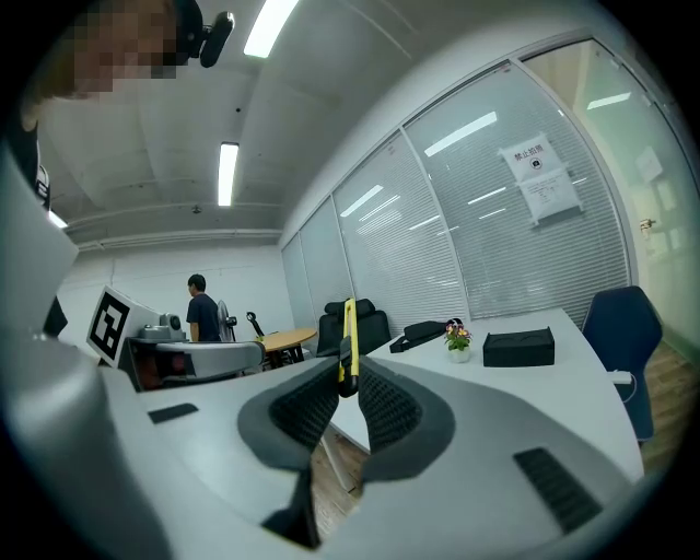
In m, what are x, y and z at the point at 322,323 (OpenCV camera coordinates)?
(-0.312, 0.502, 1.777)

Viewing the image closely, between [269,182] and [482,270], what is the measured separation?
3614 millimetres

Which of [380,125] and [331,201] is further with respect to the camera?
[331,201]

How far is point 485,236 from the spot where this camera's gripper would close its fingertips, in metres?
1.134

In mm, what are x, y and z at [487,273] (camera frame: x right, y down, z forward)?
(837, -24, 841)

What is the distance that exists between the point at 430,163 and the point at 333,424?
5.035 ft

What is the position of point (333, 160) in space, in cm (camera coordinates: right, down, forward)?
(-21.7, -148.2, 181.7)

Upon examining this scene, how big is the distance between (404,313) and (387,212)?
2.853 ft

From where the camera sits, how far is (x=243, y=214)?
3257mm

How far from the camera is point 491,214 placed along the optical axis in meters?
0.770

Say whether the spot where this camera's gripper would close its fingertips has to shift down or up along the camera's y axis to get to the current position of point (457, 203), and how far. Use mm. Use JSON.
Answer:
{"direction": "up", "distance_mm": 538}

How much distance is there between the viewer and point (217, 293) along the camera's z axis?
109.79 inches

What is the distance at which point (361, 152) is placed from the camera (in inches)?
57.41

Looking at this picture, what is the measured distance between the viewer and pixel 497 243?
0.773 m

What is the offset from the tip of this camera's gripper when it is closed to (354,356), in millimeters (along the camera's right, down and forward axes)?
(10, 3, 6)

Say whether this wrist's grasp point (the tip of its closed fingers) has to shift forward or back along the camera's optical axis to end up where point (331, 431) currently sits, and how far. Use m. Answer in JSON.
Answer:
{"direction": "forward", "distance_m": 0.269}

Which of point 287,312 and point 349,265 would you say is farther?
point 287,312

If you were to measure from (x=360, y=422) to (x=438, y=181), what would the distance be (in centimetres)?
137.2

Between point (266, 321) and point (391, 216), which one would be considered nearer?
point (391, 216)

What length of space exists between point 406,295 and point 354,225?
88.6cm

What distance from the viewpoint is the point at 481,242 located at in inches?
33.25

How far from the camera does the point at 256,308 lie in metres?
3.117

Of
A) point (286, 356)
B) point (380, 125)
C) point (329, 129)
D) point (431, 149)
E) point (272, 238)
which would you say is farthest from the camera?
point (272, 238)

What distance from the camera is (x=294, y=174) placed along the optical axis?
266.3cm

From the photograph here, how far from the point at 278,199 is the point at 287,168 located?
2.892 feet

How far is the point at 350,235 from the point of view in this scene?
5.717 feet

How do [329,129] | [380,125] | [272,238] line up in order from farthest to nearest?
[272,238] → [329,129] → [380,125]
